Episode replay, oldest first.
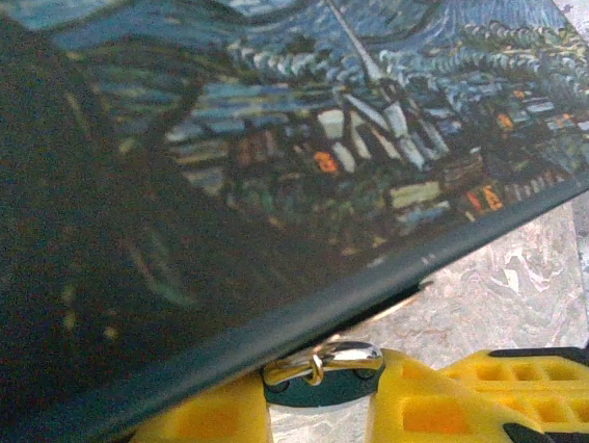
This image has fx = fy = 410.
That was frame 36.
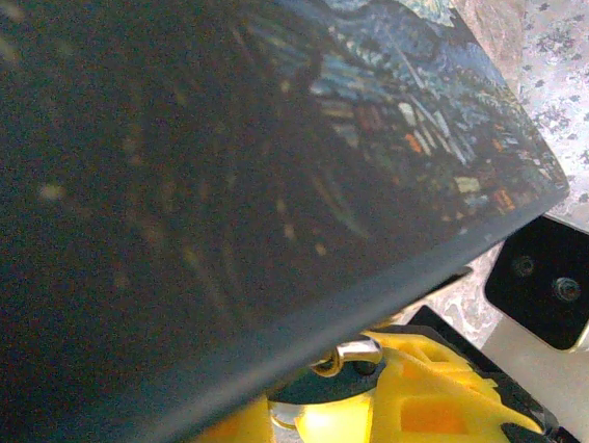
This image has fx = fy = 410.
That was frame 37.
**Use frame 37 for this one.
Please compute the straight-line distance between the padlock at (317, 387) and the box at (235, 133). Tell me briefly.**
The padlock at (317, 387) and the box at (235, 133) sit about 65 mm from each other.

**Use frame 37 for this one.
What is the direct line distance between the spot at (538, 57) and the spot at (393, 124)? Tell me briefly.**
The real-world distance between the spot at (538, 57) and the spot at (393, 124) is approximately 674 mm.

